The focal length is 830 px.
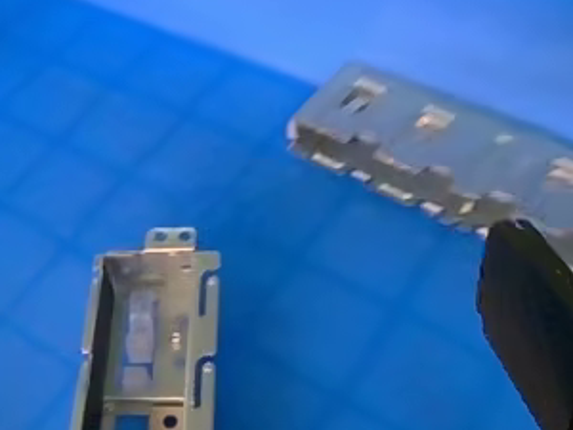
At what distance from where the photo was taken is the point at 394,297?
263 millimetres

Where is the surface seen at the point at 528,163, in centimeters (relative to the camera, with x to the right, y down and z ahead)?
(7.5, -1.6, 27.5)

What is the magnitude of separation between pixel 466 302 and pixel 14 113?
186 mm

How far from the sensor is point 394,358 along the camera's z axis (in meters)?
0.250

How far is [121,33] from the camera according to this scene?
35.1cm

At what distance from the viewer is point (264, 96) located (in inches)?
12.64

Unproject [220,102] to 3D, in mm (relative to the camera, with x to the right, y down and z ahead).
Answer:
(-26, -43, 320)

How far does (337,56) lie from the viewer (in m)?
0.310

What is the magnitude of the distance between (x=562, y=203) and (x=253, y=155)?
103 millimetres

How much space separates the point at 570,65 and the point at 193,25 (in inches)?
5.84

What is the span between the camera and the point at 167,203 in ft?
0.953

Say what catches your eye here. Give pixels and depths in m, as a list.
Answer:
- slotted grey plate [495, 176]: 0.272 m

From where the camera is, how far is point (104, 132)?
314 mm

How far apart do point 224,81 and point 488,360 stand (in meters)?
0.148

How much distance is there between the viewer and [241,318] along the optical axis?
26.0 cm
